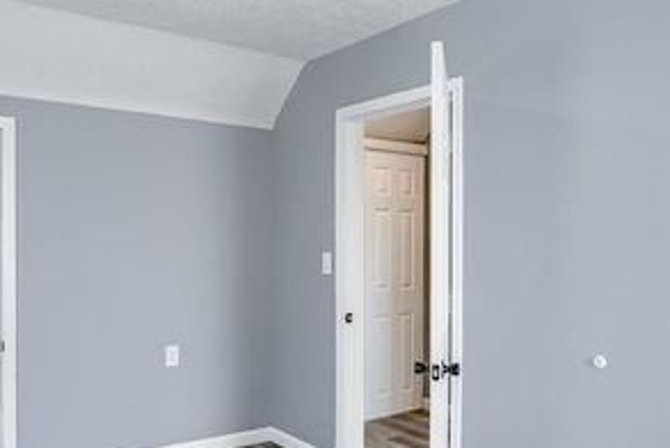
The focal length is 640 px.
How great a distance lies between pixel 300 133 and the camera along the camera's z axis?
4139 mm

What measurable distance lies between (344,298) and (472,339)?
1037mm

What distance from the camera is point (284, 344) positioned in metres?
4.22

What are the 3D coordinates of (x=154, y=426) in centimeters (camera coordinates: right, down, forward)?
(-112, 126, 387)

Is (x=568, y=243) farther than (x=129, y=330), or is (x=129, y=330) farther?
(x=129, y=330)

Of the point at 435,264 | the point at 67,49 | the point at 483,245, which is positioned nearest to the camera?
the point at 435,264

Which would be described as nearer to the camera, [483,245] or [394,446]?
[483,245]

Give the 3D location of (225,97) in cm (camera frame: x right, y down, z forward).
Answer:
(-69, -78, 410)

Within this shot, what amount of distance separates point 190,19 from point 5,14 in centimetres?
87

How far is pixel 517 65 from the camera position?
2762 mm

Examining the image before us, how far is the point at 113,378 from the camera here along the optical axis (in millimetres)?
3747

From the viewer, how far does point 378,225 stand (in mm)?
4809

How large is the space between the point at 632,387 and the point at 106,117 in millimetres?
3092

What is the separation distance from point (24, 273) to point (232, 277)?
1270 millimetres

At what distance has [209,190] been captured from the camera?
13.6ft

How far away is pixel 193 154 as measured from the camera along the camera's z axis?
409 cm

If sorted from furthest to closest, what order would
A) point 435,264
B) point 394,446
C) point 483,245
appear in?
point 394,446 > point 483,245 > point 435,264

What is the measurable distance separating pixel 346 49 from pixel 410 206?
5.44 ft

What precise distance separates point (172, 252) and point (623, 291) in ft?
8.75

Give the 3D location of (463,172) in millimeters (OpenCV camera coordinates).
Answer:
(586, -225, 2952)

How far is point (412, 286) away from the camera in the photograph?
16.6 ft

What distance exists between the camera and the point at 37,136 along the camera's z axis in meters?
3.56

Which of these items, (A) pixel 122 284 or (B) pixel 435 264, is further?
(A) pixel 122 284
